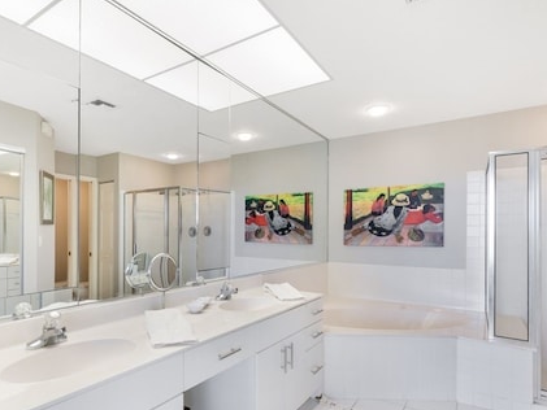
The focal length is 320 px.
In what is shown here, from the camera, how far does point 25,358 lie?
1.00 m

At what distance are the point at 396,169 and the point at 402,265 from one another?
99 centimetres

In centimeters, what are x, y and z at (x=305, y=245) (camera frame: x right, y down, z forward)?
(32, 47, 351)

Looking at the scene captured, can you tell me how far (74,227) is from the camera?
4.70 feet

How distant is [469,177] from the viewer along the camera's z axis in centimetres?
322

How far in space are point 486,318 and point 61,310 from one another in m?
3.12

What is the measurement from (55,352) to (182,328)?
501mm

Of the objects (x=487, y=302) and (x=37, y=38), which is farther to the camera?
(x=487, y=302)

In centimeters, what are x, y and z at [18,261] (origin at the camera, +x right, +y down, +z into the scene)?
(-108, 24, 121)

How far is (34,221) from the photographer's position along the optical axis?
1.29 metres

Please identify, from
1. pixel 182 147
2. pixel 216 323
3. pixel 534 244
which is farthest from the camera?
pixel 534 244

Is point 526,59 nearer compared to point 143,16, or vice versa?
point 143,16

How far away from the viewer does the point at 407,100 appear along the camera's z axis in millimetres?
2830

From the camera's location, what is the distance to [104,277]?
153 cm

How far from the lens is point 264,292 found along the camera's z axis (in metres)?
2.44

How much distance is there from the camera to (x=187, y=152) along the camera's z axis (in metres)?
2.17

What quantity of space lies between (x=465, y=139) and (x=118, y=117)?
120 inches

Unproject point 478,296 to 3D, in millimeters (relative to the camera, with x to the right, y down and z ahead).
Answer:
(1862, 870, 3125)

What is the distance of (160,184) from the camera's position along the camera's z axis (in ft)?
6.41

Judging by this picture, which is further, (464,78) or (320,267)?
(320,267)

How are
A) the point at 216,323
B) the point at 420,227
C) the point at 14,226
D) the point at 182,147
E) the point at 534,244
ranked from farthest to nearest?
the point at 420,227
the point at 534,244
the point at 182,147
the point at 216,323
the point at 14,226

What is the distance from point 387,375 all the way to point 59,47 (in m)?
2.98

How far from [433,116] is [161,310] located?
2.93 metres
